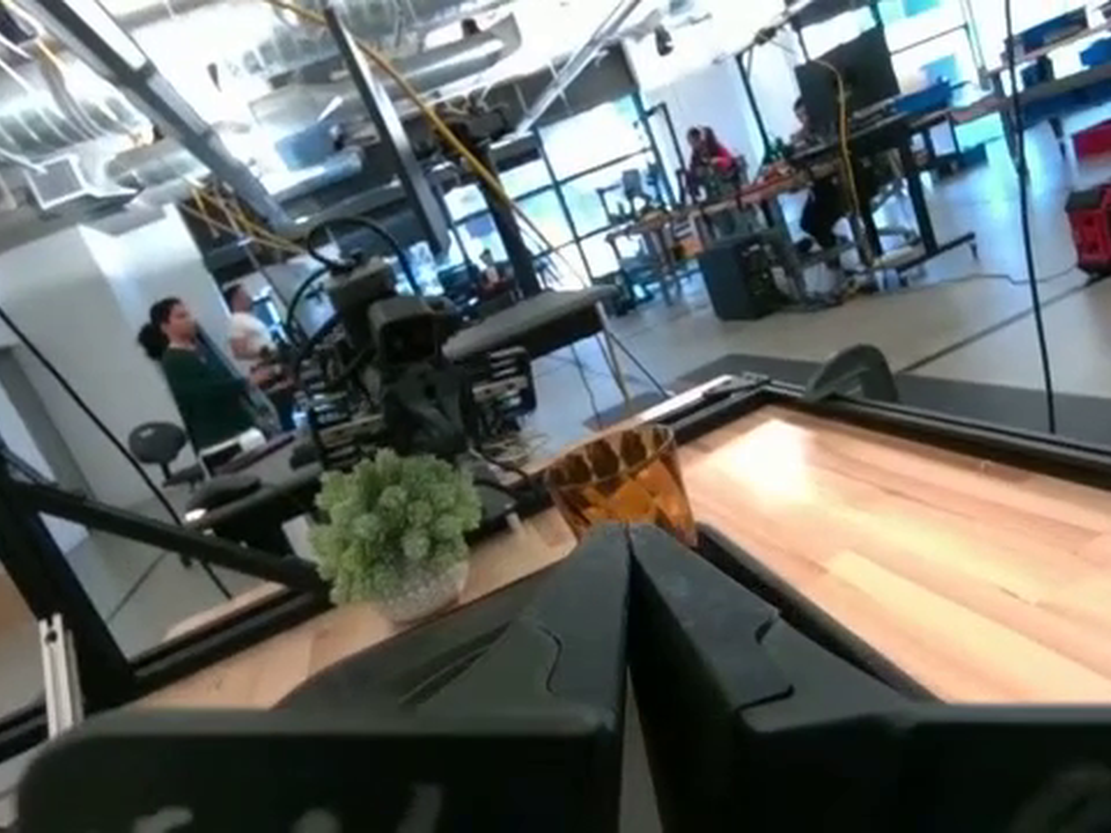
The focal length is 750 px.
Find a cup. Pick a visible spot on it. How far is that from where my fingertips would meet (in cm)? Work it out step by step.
Where the fingertips would meet: pixel (631, 550), depth ≈ 10.9 cm
Cup: pixel (614, 482), depth ≈ 46.6 cm
Ahead = object depth − fingertip depth = 46.6 − 10.9 = 35.7 cm
Right of the fingertips ≈ 2.4 cm
Down from the fingertips ≈ 1.8 cm
Distance = √(ahead² + right² + down²) = √(35.7² + 2.4² + 1.8²) = 35.8 cm
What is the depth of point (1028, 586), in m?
0.395
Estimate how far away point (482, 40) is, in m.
5.115
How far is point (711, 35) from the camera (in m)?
5.239
